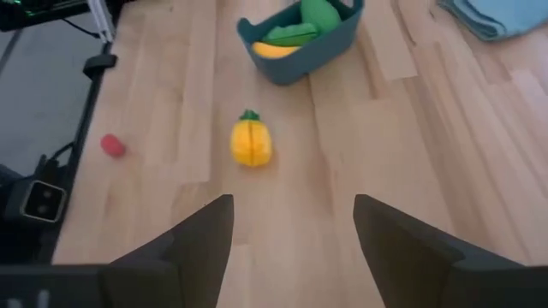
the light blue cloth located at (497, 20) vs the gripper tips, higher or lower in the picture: higher
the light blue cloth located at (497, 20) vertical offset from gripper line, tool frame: up by 9.4 centimeters
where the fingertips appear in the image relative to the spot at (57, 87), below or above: below
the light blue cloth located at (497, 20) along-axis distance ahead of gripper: 28.4 centimeters
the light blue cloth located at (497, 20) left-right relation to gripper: right
